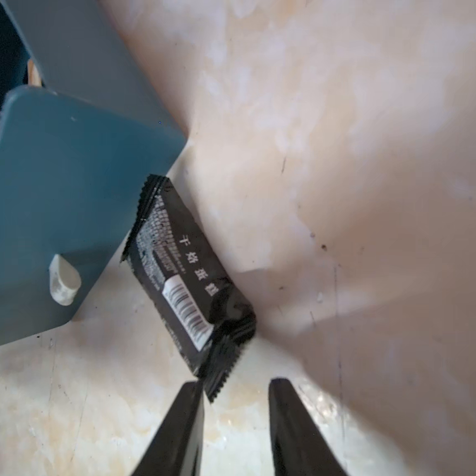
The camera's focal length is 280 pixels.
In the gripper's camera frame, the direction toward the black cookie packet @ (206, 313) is up.
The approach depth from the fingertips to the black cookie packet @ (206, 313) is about 0.9 inches.
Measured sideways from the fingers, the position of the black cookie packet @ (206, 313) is 0.4 inches to the left.
